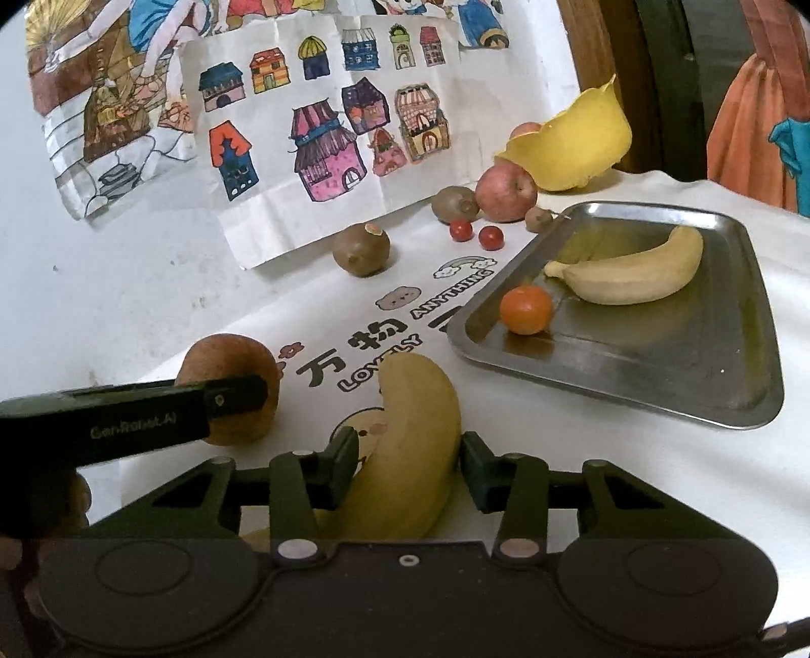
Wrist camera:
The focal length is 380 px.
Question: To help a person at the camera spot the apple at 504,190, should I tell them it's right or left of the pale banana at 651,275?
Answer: left

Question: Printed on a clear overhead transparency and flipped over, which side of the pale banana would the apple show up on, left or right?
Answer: right

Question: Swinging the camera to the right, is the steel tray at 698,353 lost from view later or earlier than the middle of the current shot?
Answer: later

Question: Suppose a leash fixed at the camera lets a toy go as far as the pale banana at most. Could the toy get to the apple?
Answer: no

